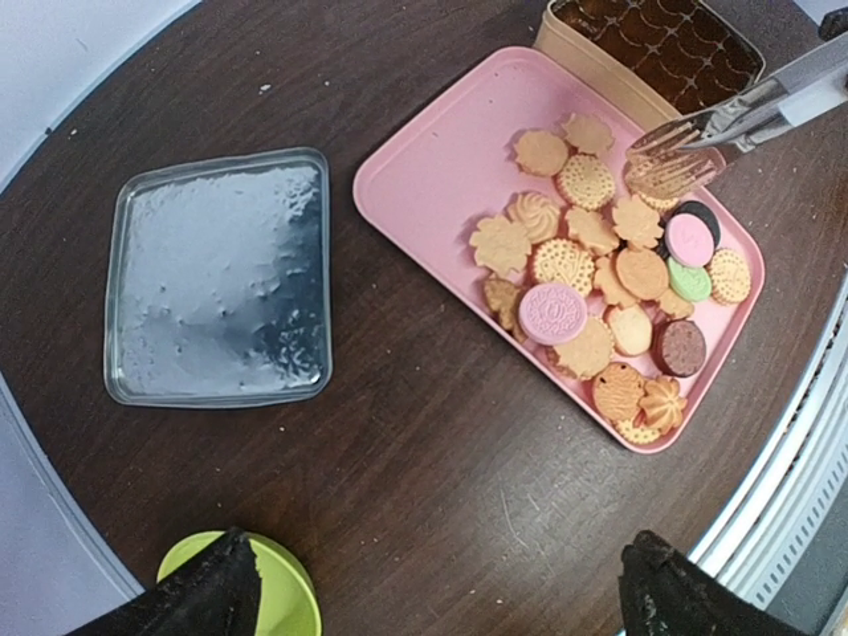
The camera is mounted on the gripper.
[request] Which direction, left or right, in the image should the pink cookie at pixel (551, 310) be carried to place it onto the dark red cookie at pixel (679, 341)?
[reply] right
[request] If we want the dark red cookie at pixel (679, 341) and the pink cookie at pixel (551, 310) less likely to touch, which way should the dark red cookie at pixel (679, 341) be nudged sideways in the picture, left or right?
[reply] right
